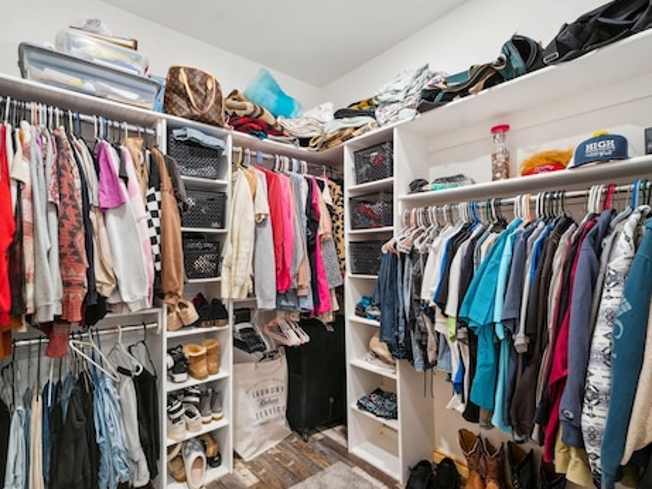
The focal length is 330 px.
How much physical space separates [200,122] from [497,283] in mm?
1699

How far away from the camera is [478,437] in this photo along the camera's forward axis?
1880 mm

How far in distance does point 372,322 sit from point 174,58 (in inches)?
86.1

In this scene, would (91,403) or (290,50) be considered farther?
(290,50)

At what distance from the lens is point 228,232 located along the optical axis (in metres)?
1.86

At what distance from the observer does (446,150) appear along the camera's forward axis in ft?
6.96

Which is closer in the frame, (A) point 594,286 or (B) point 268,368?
(A) point 594,286

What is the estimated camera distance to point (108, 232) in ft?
4.43

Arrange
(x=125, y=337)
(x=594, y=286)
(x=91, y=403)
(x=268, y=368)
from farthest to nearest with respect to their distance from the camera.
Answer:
(x=268, y=368) > (x=125, y=337) > (x=91, y=403) > (x=594, y=286)

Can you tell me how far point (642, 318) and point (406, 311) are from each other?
95 cm

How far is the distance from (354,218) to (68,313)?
1664 millimetres

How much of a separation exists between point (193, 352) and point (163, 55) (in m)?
1.91

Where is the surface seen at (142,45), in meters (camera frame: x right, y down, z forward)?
(-1.18, -1.25, 2.02)

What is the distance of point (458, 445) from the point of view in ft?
6.67

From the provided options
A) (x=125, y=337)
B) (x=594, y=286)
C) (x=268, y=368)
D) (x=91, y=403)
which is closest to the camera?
(x=594, y=286)

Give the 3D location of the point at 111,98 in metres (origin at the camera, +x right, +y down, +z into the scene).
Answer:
(-1.04, -0.70, 1.51)

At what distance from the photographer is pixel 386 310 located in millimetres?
1902

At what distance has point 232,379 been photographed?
1942 millimetres

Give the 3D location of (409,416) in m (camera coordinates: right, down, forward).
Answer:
(0.48, 1.03, 1.96)

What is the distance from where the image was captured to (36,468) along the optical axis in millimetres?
1292

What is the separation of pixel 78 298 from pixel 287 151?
1599 mm

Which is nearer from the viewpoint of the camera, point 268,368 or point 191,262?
point 191,262

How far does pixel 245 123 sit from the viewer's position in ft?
6.82
